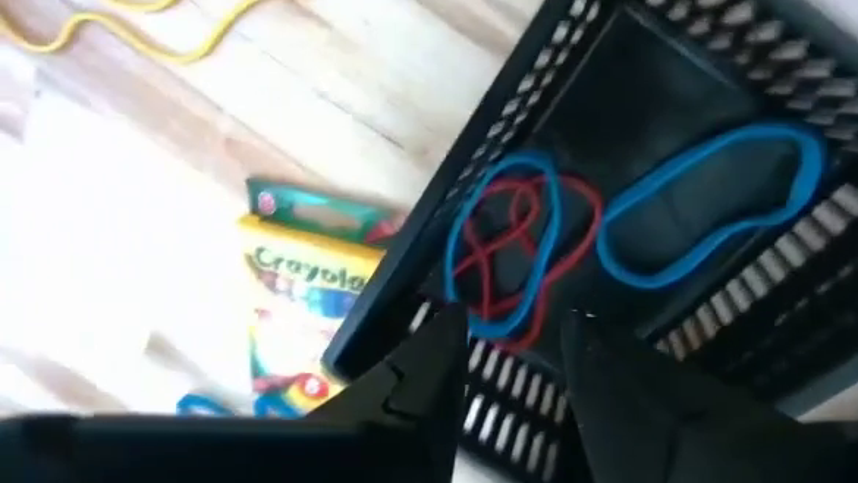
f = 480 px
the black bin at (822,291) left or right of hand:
right
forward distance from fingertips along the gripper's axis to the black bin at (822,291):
2.3 cm
